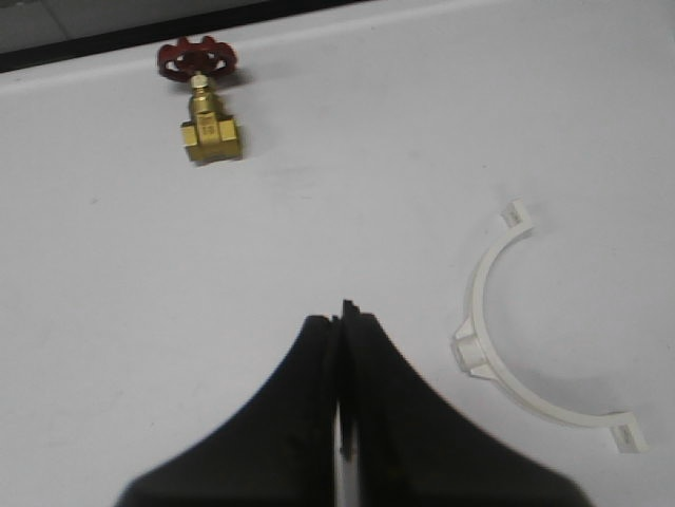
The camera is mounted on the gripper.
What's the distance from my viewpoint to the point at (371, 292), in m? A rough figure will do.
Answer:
0.32 meters.
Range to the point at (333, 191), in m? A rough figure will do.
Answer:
0.34 meters.
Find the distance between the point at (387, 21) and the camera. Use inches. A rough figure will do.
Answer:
15 inches.
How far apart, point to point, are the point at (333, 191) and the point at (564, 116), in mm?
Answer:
168 millimeters.
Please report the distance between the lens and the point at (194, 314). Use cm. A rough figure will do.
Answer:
31 centimeters.
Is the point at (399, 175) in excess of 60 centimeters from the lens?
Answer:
No.
